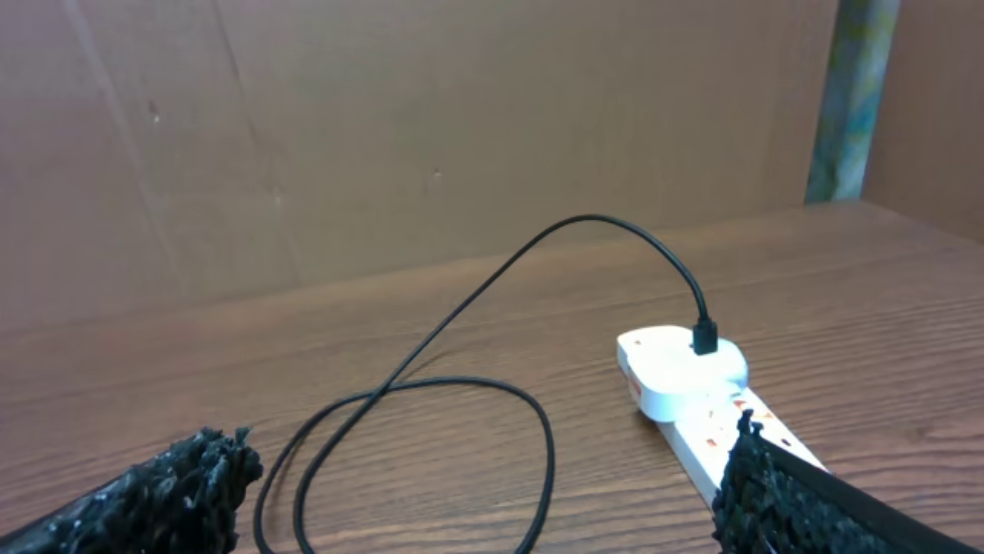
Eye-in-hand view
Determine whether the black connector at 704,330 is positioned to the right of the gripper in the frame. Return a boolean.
True
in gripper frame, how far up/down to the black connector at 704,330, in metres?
Down: 0.085 m.
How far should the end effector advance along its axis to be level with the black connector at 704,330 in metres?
0.190 m.
